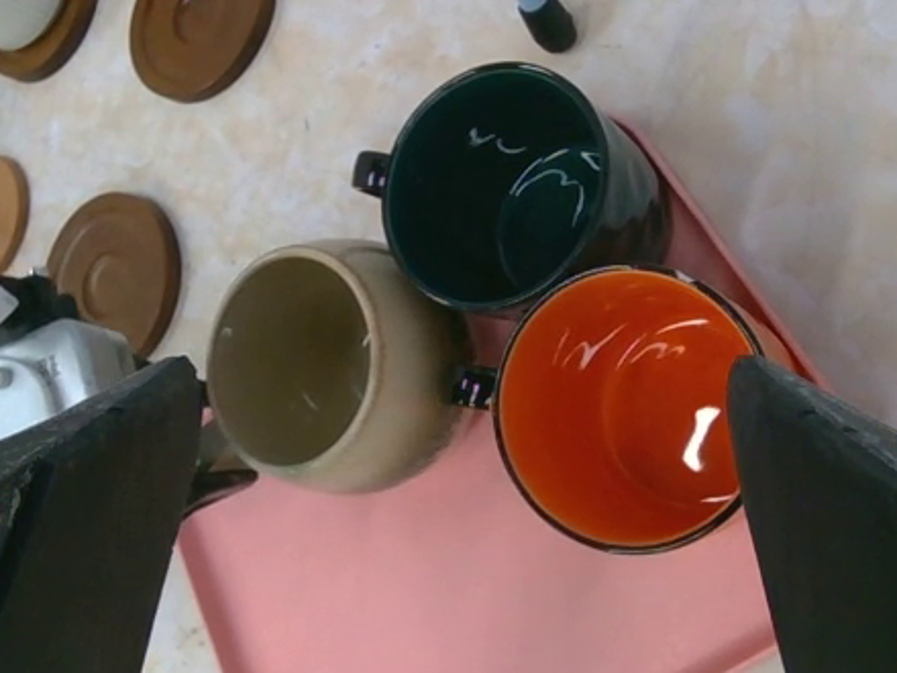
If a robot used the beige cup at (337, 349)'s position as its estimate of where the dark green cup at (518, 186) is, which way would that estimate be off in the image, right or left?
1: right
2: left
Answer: 2: left
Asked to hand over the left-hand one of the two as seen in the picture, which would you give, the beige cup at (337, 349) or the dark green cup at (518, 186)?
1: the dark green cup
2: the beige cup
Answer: 2: the beige cup
